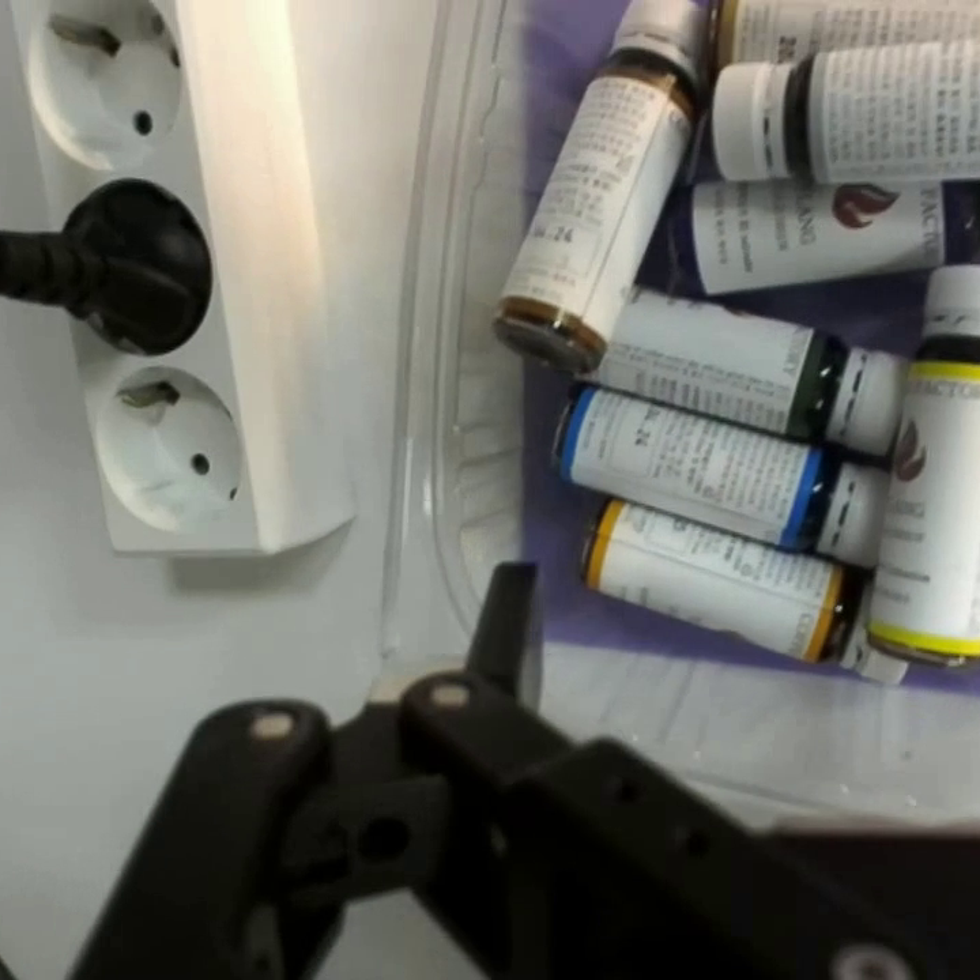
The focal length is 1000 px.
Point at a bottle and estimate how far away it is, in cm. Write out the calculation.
Location: (583, 253)
Edge pixels: (558, 158), (665, 202)
Apparent size = sqrt((665 - 558)**2 + (202 - 158)**2) = 116 px
True size ~ 2.3 cm
Depth = focal length * true size / apparent size = 1000 * 2.3 / 116 = 19.8 cm
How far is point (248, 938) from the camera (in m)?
0.08
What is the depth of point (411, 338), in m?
0.26
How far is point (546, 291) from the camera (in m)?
0.19
